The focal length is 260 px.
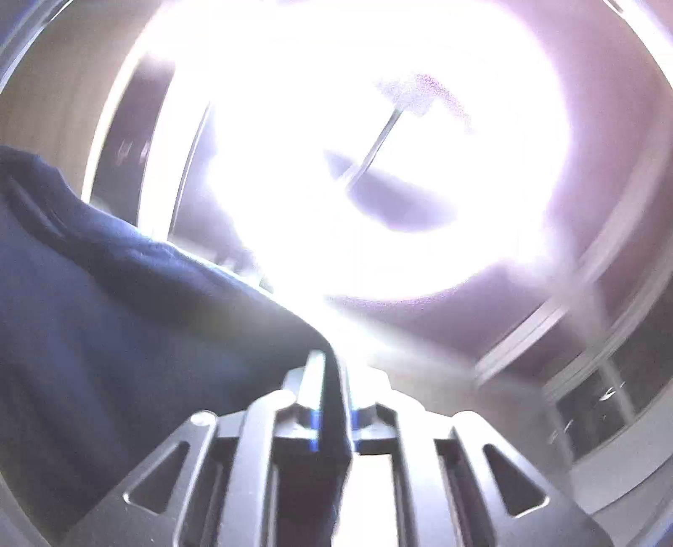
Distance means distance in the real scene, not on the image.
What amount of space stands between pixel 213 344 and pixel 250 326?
2.2 centimetres

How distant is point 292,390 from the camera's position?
0.08 m

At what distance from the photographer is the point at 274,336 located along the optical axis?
0.381 ft

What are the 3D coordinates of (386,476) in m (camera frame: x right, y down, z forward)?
(0.085, 0.324, 0.335)

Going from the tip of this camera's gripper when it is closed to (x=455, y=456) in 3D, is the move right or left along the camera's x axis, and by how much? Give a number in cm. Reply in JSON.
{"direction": "right", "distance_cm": 3.1}

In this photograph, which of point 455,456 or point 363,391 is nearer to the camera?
point 455,456

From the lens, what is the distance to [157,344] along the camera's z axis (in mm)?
106

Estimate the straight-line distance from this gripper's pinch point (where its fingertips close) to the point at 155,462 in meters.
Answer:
0.10

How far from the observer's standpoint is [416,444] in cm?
5.2

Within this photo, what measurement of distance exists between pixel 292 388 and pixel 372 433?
30 millimetres

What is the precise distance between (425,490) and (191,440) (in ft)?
0.19

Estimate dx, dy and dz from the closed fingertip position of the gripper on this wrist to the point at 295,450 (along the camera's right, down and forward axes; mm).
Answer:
(-12, 9, -71)

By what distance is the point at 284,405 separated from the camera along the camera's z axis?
0.226 ft

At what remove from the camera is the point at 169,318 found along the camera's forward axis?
11.1cm

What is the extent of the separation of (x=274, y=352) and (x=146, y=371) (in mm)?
69

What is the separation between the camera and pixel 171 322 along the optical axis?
4.39 inches

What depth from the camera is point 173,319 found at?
0.11 meters

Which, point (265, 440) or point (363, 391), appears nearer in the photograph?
point (265, 440)

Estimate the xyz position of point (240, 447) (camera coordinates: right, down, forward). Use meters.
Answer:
(-0.023, 0.040, 0.050)

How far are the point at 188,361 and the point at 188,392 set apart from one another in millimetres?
15

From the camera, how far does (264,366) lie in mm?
115

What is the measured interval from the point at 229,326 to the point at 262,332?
16 millimetres

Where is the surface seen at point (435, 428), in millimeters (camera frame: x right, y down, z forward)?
(28, 41, 60)
